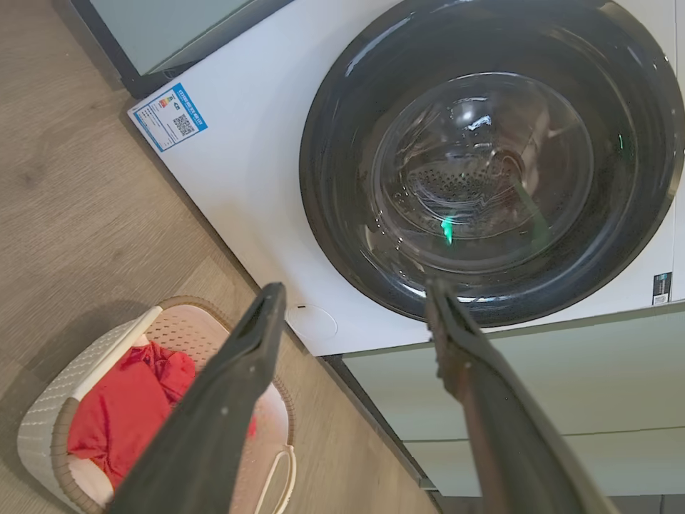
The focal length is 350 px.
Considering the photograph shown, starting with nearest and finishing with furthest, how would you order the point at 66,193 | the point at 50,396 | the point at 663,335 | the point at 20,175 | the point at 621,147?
the point at 50,396 → the point at 621,147 → the point at 20,175 → the point at 66,193 → the point at 663,335

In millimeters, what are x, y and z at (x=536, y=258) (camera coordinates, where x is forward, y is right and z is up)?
(507, 290, -2)

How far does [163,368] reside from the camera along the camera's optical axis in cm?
47.7

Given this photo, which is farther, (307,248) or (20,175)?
(307,248)

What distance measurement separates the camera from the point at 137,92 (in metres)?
0.536

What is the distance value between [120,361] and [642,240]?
2.214 feet

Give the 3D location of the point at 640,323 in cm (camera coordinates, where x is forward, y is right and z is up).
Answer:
(56.2, 51.2, -11.6)

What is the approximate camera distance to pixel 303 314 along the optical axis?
740 millimetres

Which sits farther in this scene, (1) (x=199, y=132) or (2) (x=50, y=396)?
(1) (x=199, y=132)

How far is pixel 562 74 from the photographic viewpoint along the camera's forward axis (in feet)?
1.162

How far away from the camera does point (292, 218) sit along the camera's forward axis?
22.98 inches

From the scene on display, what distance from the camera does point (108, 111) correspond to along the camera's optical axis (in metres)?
0.553

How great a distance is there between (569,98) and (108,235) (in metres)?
0.625

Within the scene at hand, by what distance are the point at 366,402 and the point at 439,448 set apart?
288mm

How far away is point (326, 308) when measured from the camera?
0.705 meters

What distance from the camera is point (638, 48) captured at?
0.305 metres

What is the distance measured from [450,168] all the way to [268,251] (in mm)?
350

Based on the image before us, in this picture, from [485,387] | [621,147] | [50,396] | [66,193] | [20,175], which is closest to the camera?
[485,387]

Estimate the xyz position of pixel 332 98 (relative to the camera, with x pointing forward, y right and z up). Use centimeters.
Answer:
(41.9, -1.2, 19.3)

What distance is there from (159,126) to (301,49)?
26.8cm

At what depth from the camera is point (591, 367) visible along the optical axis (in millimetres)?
659

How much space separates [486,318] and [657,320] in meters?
0.297

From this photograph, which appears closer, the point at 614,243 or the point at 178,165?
the point at 614,243
